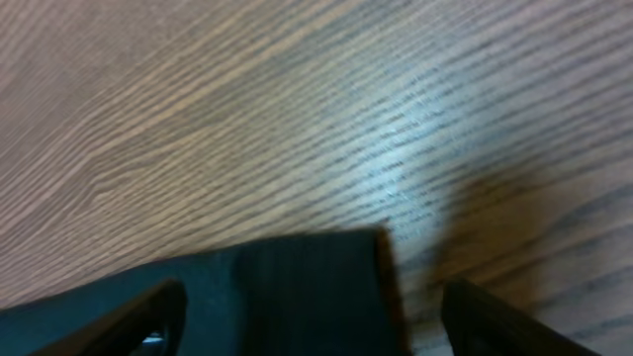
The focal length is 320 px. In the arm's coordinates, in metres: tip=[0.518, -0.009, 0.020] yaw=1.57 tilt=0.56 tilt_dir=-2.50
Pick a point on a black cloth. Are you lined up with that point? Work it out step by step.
Black cloth: at (284, 291)
Spot straight below the gripper: (338, 271)
Error right in the image: about -0.022 m
Error up in the image: about -0.011 m
Image right, in the arm's axes = (cos(yaw), sin(yaw)) = (cos(1.57), sin(1.57)) = (0.001, 1.000)
Image up, in the arm's axes = (-sin(yaw), cos(yaw)) = (-1.000, 0.001)
Move = error right * image right + error up * image up = -0.022 * (0.001, 1.000) + (-0.011) * (-1.000, 0.001) = (0.011, -0.022) m
Goal = tip + move = (0.518, -0.009) + (0.011, -0.022) = (0.529, -0.031) m
Length of the move = sqrt(0.011^2 + (-0.022)^2) = 0.025 m
Lined up (within 0.02 m)? 0.025 >= 0.02, so no
